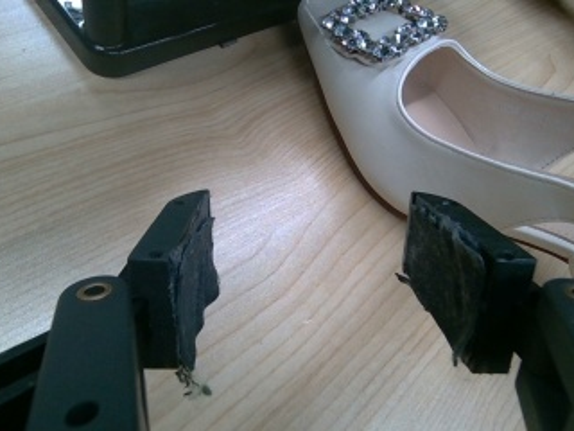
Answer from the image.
Say how far the spot at pixel (174, 131) is from the spot at pixel (205, 36). Measure in centimetres. Reply in plain English. Around 5.5 cm, point to point.
does the spot at pixel (205, 36) sit closer to the lens than the spot at pixel (121, 219) does
(Y/N) N
closer to camera: the spot at pixel (320, 27) or the spot at pixel (155, 404)? Reply in plain English. The spot at pixel (155, 404), by the look of it.
What is the distance between the camera and the spot at pixel (420, 309)? Measure in centimetres. Reply in plain English. Close to 16.8 cm.
I want to know how far the spot at pixel (174, 131) is from the camera. Measure in centimetres. Reply in plain English. 16.6 cm from the camera.
For this image, determine the depth of the spot at pixel (0, 381). Measure in centimetres. Reply in plain English. Close to 6.0 cm.
How much distance lies between the spot at pixel (155, 404) and the spot at pixel (121, 219), point to point? Measure in centimetres. Reply in plain English. My estimate is 6.5 cm.
